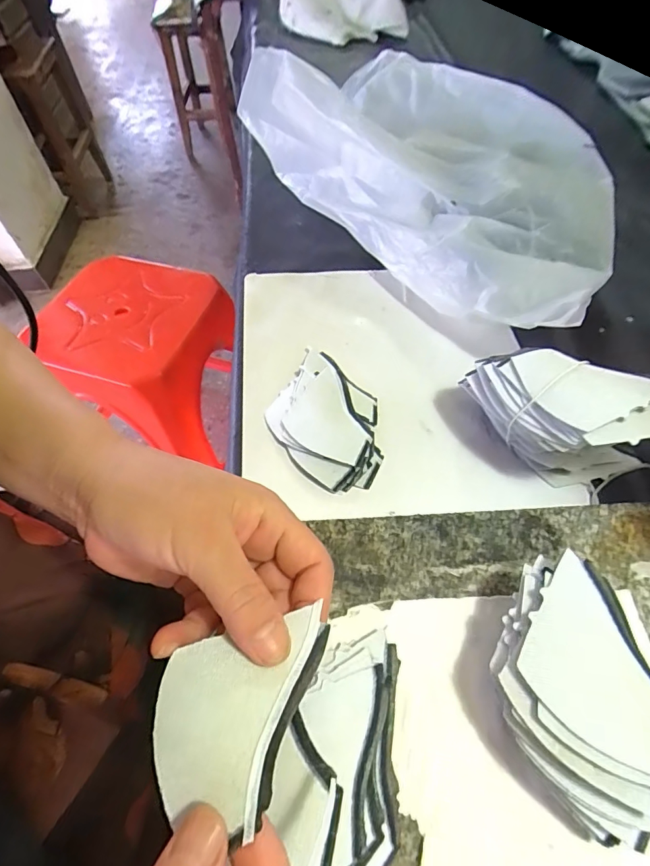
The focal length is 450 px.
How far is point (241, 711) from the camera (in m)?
0.171
